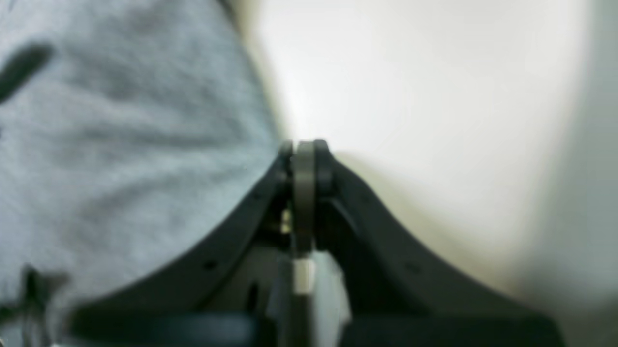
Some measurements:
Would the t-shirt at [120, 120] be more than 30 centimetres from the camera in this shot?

No.

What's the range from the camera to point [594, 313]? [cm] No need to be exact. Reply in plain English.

In camera coordinates, point [594, 313] has a depth of 10 centimetres.

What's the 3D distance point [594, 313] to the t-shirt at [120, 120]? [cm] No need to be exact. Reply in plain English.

The distance of point [594, 313] from the t-shirt at [120, 120] is about 24 centimetres.

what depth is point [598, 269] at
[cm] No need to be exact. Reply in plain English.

The estimated depth of point [598, 269] from the camera is 10 centimetres.

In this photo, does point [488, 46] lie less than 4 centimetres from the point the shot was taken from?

No.

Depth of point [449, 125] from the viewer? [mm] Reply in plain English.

From the viewpoint of this photo, point [449, 125] is 111 millimetres away.

